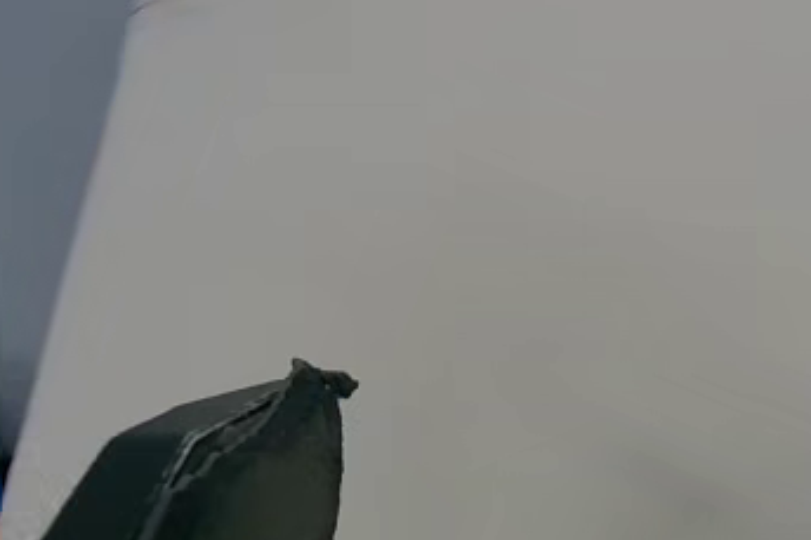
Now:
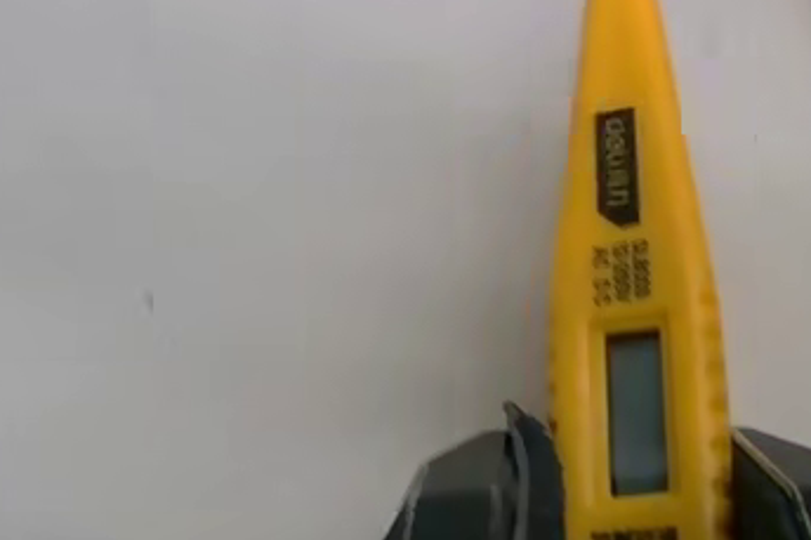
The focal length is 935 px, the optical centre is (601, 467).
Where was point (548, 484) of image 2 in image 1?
on the gripper
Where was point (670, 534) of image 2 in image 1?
out of view
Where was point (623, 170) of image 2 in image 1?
out of view
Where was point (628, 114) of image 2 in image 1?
out of view
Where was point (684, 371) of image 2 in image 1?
out of view
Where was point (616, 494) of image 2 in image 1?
out of view
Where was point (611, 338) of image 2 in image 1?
out of view
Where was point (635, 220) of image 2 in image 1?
out of view
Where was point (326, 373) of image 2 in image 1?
out of view
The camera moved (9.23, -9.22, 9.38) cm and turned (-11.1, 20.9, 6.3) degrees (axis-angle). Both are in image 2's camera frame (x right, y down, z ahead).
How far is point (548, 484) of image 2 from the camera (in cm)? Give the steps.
Same point in image 1: it moves with the camera, so can't triangulate
Depth by eye ~ 8.1 cm
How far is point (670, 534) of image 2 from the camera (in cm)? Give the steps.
Same point in image 1: out of view, so can't triangulate
Depth by eye ~ 8.6 cm
